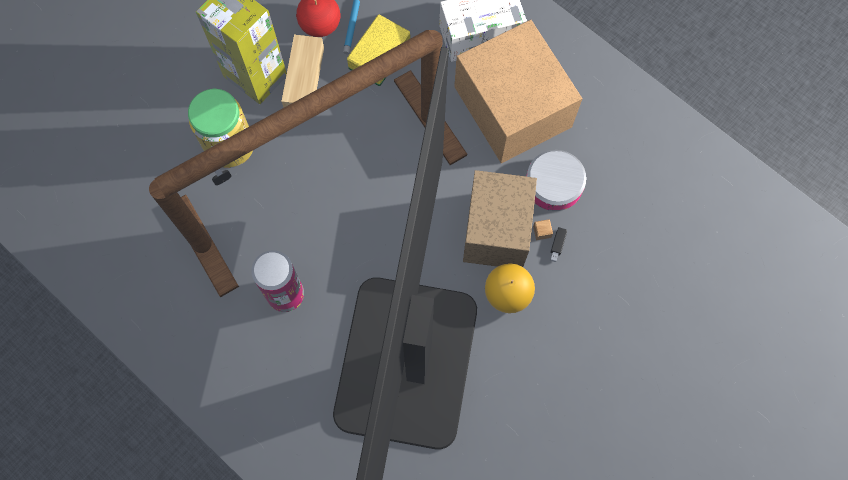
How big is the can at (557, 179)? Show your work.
Real size ~ 8.8 cm
Endpoints: (548, 151), (566, 208)
Apparent size = sqrt((566 - 548)**2 + (208 - 151)**2) = 60 px
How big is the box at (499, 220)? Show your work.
Real size ~ 12.8 cm
Endpoints: (494, 265), (506, 174)
Apparent size = sqrt((506 - 494)**2 + (265 - 174)**2) = 92 px
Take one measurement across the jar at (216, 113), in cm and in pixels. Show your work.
Real size ~ 7.0 cm
Endpoints: (191, 127), (237, 102)
Apparent size = sqrt((237 - 191)**2 + (127 - 102)**2) = 52 px
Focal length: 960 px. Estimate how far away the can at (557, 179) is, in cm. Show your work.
Depth = focal length * real size / apparent size = 960 * 8.8 / 60 = 140.8 cm
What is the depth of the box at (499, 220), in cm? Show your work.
Depth = focal length * real size / apparent size = 960 * 12.8 / 92 = 133.6 cm
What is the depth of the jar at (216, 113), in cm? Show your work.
Depth = focal length * real size / apparent size = 960 * 7.0 / 52 = 129.2 cm
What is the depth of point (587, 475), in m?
1.28
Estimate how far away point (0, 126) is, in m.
1.43
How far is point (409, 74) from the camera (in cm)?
144.4
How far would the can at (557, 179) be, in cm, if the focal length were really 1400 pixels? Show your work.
Depth = focal length * real size / apparent size = 1400 * 8.8 / 60 = 205.3 cm
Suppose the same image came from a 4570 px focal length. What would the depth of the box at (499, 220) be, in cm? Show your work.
Depth = focal length * real size / apparent size = 4570 * 12.8 / 92 = 635.8 cm
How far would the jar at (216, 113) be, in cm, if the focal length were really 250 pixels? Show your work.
Depth = focal length * real size / apparent size = 250 * 7.0 / 52 = 33.7 cm
